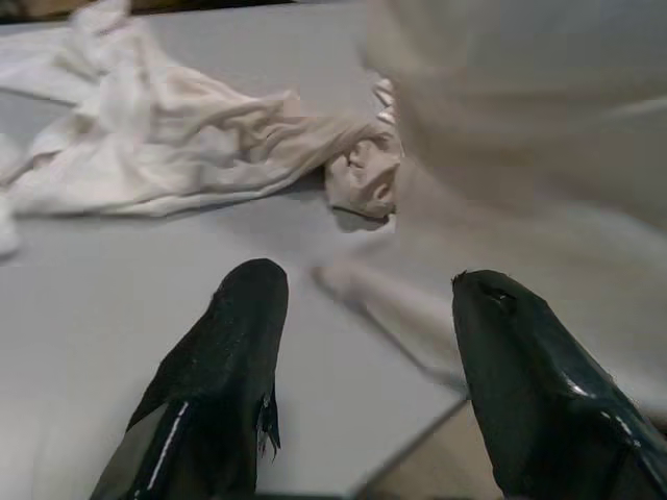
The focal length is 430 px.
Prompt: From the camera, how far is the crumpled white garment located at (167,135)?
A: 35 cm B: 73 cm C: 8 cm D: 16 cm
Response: A

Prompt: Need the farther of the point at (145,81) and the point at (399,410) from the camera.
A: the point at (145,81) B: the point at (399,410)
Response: A

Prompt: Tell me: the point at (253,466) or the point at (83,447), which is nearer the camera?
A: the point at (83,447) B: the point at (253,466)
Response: B

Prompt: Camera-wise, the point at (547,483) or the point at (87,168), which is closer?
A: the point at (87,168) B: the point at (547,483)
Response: B

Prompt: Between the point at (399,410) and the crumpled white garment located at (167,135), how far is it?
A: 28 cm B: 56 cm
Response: A

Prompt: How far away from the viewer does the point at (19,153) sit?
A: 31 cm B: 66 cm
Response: A

